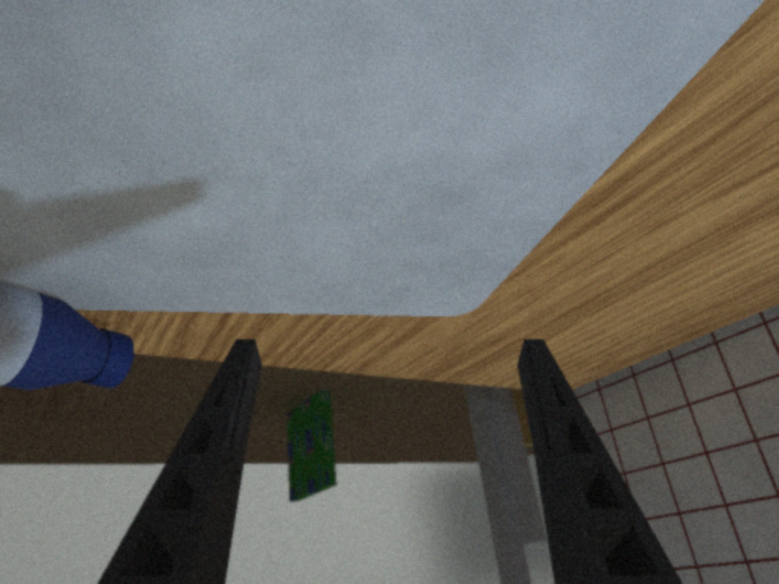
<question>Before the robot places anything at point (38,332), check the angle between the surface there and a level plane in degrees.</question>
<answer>approximately 77 deg</answer>
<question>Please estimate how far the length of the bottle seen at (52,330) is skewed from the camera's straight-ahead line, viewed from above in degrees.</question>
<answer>approximately 32 deg</answer>
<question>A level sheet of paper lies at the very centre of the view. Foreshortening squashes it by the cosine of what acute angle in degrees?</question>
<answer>approximately 63 deg</answer>
